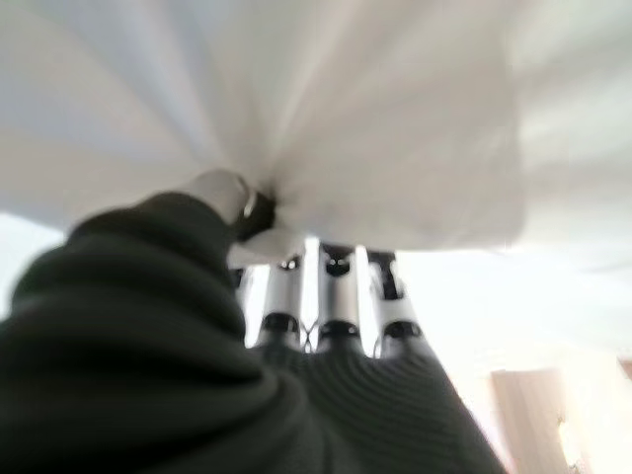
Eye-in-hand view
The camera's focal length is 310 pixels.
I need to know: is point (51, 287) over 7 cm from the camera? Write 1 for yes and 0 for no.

0

